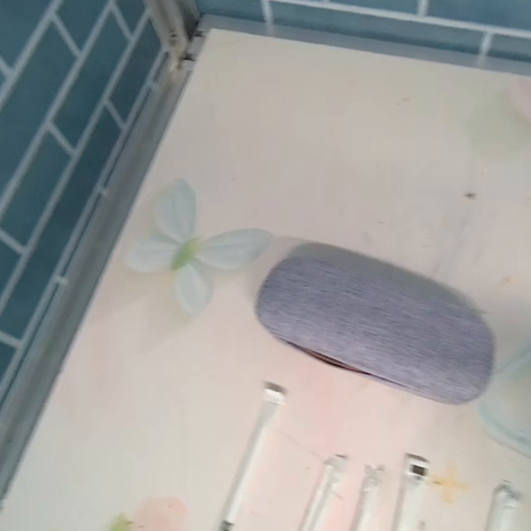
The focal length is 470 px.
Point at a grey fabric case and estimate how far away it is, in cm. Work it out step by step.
Location: (350, 308)
Edges: (265, 279), (493, 361)
Span in the image = √((493 - 265)² + (361 - 279)²) = 242 px
Real span ≈ 15.9 cm
Distance = focal length × real span / span in the image = 470 × 15.9 / 242 = 30.9 cm
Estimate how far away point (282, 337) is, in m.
0.316
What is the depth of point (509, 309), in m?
0.339
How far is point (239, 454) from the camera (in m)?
0.316
